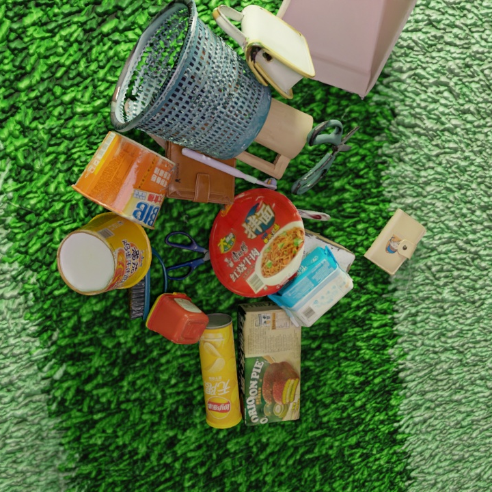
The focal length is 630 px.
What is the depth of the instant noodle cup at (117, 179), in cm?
100.9
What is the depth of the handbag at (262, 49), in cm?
98.5
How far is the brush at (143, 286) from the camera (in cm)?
113.4
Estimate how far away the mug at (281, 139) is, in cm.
109.7
